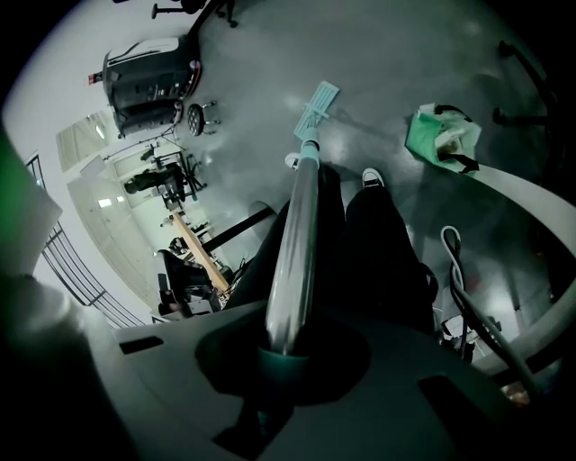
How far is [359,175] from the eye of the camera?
0.676 metres

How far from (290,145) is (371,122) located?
1.684 ft

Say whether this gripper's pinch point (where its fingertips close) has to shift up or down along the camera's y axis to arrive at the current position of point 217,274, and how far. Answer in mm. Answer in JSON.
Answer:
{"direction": "down", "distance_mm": 182}

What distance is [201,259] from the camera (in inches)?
28.18

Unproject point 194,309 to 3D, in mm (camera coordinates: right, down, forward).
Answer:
(-216, 182, 252)

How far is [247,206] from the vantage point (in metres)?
1.530

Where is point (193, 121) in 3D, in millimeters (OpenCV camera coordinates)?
(-959, -1109, 974)

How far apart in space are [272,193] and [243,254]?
5.722 feet

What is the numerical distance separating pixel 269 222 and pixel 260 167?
55.7 centimetres

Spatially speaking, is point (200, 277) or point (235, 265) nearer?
point (200, 277)

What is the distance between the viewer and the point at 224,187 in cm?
165.9

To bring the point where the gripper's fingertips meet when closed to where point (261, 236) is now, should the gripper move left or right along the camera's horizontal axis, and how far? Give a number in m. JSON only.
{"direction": "left", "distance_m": 0.327}

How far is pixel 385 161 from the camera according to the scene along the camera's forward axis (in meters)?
0.555

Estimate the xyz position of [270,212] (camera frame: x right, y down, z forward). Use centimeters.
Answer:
(-17.4, -18.6, 130.9)

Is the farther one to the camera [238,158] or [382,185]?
[238,158]

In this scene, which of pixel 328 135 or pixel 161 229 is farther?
pixel 161 229

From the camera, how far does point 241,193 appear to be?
146.7 cm

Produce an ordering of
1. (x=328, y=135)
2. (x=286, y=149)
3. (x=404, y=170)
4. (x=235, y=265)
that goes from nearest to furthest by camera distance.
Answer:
(x=404, y=170), (x=328, y=135), (x=286, y=149), (x=235, y=265)

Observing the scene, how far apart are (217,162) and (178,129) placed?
60.60 inches

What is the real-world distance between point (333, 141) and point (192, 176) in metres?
2.296

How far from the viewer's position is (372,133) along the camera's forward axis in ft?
1.715

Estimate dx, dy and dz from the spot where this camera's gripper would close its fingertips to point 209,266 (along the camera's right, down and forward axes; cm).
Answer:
(-41.5, 13.4, 54.8)

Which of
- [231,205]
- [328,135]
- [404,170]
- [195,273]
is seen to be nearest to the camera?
[195,273]

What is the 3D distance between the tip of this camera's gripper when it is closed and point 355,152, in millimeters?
793

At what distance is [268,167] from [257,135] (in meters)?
0.268

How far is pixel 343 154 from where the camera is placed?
0.668 metres

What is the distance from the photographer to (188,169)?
75.81 inches
